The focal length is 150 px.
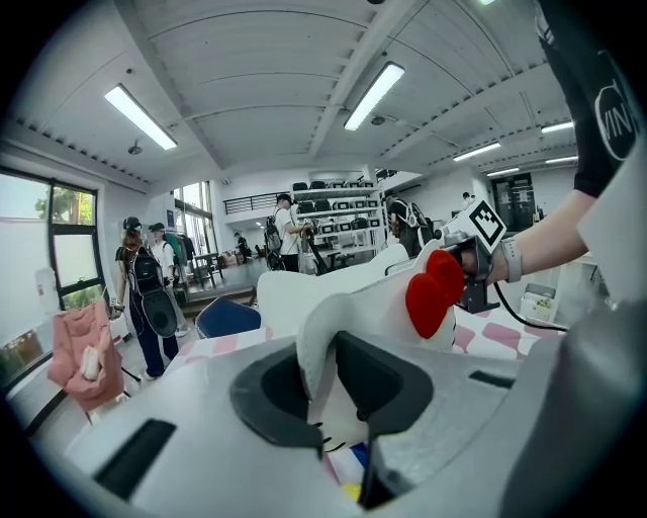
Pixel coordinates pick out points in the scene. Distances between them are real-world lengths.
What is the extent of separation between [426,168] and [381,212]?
285.2cm

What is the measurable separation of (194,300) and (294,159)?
12.554 ft

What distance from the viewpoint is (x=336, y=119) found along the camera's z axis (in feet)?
6.684

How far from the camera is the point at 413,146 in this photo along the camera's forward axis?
2.931m

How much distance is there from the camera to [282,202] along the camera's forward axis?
1.951 metres

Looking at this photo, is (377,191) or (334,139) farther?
(377,191)

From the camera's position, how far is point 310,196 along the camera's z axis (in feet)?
9.689

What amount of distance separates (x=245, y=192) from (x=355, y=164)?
14.177 ft

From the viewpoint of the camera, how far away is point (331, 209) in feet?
9.748

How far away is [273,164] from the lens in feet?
9.642

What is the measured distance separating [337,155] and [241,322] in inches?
153.59

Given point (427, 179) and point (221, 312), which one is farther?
point (427, 179)

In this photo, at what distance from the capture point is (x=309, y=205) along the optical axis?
2.856m

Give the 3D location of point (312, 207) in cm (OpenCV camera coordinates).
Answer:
(-23.2, -97.9, 287.2)

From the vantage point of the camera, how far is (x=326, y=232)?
3.092 m

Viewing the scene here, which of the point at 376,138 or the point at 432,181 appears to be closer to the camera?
the point at 376,138

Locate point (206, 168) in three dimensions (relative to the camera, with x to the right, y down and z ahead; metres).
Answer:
(-2.421, -1.846, 2.399)
